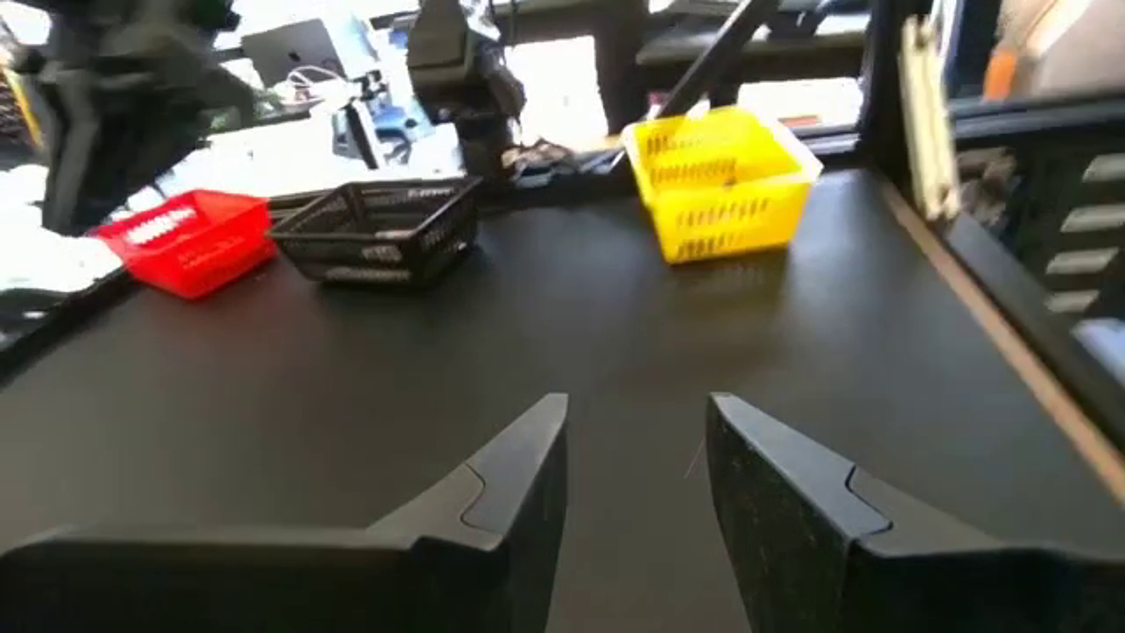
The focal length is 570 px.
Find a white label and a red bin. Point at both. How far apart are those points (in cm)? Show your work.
White label: pixel (1076, 262), depth ≈ 49.8 cm
Red bin: pixel (188, 245), depth ≈ 49.5 cm
Difference in the image plane ≈ 78.3 cm
Depth difference = 49.8 - 49.5 = 0.3 cm
Distance = √(difference in the image plane² + depth difference²) = √(78.3² + 0.3²) = 78.3 cm
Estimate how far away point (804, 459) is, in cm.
7.4
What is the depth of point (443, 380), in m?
0.353
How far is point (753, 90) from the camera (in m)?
0.722
